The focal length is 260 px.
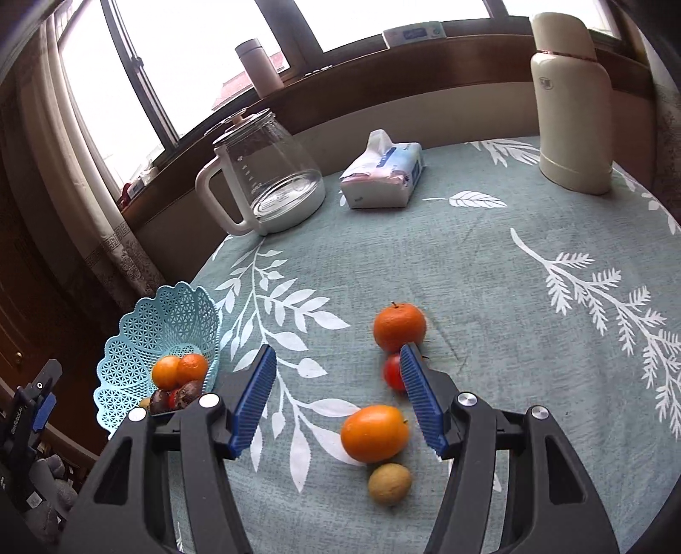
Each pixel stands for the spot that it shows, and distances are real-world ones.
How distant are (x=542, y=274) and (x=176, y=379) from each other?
0.37 meters

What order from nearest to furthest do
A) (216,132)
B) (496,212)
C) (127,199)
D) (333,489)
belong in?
1. (333,489)
2. (496,212)
3. (216,132)
4. (127,199)

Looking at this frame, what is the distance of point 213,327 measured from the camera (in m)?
0.27

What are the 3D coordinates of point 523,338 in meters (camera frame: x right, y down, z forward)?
(0.136, 0.042, 0.154)

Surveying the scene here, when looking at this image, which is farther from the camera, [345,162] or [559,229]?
[345,162]

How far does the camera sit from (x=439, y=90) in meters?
0.41

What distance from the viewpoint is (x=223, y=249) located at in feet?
1.47

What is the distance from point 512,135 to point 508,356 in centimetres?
52.8

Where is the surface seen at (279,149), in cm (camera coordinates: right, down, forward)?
(-9.2, -20.4, 36.3)

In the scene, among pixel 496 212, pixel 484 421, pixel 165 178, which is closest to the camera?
pixel 484 421

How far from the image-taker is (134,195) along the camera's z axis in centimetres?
70.3

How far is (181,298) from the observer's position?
297mm

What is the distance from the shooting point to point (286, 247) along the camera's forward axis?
36.7 cm

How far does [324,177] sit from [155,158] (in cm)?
69.6

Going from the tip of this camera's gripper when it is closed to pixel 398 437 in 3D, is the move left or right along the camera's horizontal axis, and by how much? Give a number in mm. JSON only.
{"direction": "right", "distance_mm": 34}

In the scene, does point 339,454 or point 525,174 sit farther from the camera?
point 525,174

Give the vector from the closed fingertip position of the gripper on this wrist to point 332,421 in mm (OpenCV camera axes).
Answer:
(-6, 67, 45)

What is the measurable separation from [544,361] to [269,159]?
1.383 feet

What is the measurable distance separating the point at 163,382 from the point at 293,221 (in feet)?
1.00

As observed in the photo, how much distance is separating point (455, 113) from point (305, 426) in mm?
594

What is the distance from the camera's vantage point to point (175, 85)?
55.8 cm

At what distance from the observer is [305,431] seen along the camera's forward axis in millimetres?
174

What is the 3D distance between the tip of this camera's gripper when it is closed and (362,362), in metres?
0.08

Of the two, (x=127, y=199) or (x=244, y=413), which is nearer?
(x=244, y=413)

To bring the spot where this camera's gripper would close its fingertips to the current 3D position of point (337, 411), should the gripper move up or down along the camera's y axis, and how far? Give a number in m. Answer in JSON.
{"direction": "down", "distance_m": 0.060}

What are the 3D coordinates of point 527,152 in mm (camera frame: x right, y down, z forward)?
(314, -212, 310)

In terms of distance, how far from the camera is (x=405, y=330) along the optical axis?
17.4 cm
